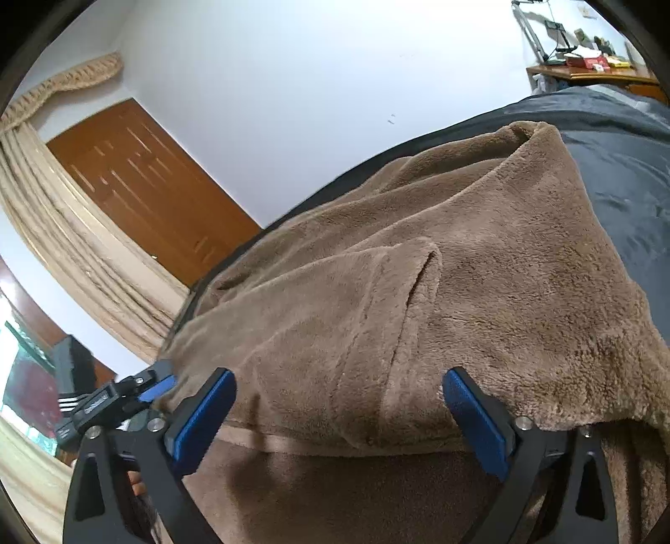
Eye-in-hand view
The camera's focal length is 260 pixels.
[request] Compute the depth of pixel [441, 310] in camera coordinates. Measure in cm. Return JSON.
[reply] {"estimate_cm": 13.2}
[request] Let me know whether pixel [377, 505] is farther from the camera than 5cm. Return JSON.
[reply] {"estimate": true}
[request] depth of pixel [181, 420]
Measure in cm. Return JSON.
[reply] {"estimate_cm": 6.8}
